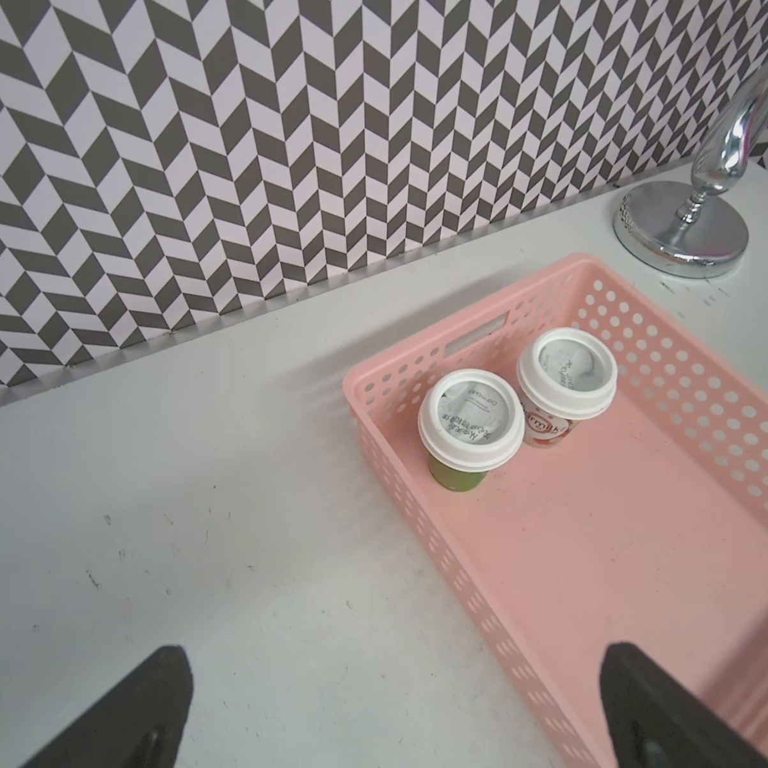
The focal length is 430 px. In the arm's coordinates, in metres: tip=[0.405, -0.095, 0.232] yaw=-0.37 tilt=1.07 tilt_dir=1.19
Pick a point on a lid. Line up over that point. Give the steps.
Lid: pixel (472, 417)
Going straight down, the gripper lands at: (364, 699)
Gap right in the image: about 0.075 m
Gap up in the image: about 0.153 m
Image right, in the arm's axes = (cos(yaw), sin(yaw)) = (cos(-0.37), sin(-0.37)) = (0.932, -0.362)
Image up, in the arm's axes = (-sin(yaw), cos(yaw)) = (0.362, 0.932)
Move = gap right * image right + gap up * image up = 0.075 * (0.932, -0.362) + 0.153 * (0.362, 0.932) = (0.125, 0.115) m
New position = tip + move = (0.405, -0.095) + (0.125, 0.115) = (0.530, 0.020) m
Distance to move = sqrt(0.125^2 + 0.115^2) = 0.170 m
Already lined up (within 0.02 m)? 0.170 >= 0.02, so no
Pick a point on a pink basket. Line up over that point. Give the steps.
Pink basket: pixel (693, 534)
Going straight down, the gripper lands at: (364, 699)
Gap right in the image: about 0.256 m
Gap up in the image: about 0.101 m
Image right, in the arm's axes = (cos(yaw), sin(yaw)) = (cos(-0.37), sin(-0.37)) = (0.932, -0.362)
Image up, in the arm's axes = (-sin(yaw), cos(yaw)) = (0.362, 0.932)
Move = gap right * image right + gap up * image up = 0.256 * (0.932, -0.362) + 0.101 * (0.362, 0.932) = (0.275, 0.001) m
New position = tip + move = (0.405, -0.095) + (0.275, 0.001) = (0.680, -0.094) m
Distance to move = sqrt(0.275^2 + 0.001^2) = 0.275 m
Already lined up (within 0.02 m)? 0.275 >= 0.02, so no
